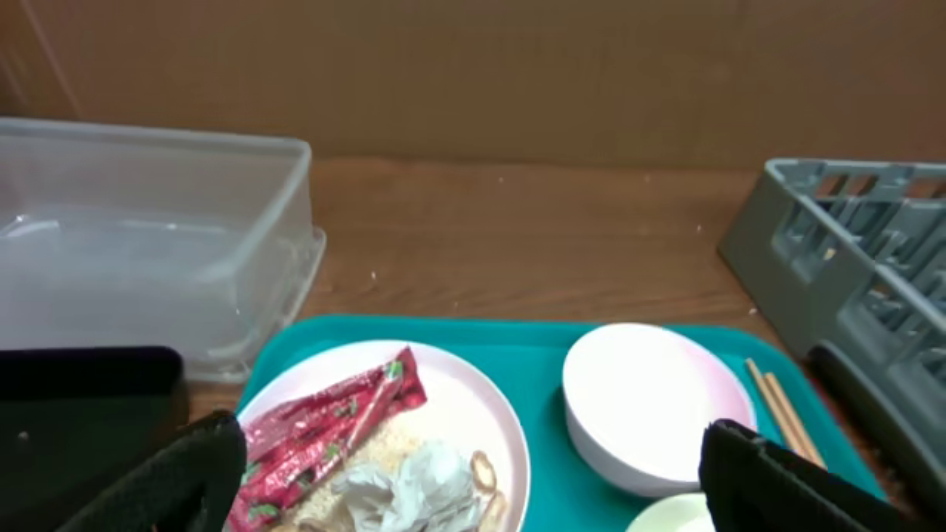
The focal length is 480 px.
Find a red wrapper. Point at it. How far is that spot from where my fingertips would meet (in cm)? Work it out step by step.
Where the fingertips would meet: pixel (469, 437), depth ≈ 9.5 cm
Red wrapper: pixel (303, 436), depth ≈ 27.8 cm
Forward = object depth - fingertip depth = 27.8 - 9.5 = 18.3 cm
Right of the fingertips ≈ -9.8 cm
Down from the fingertips ≈ 6.4 cm
Distance = √(forward² + right² + down²) = √(18.3² + (-9.8)² + 6.4²) = 21.7 cm
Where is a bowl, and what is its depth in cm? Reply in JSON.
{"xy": [648, 386], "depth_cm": 35.0}
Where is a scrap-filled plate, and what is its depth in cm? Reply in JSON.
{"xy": [467, 418], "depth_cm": 32.7}
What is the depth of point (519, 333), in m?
0.389
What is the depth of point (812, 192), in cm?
46.3
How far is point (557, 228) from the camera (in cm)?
52.6
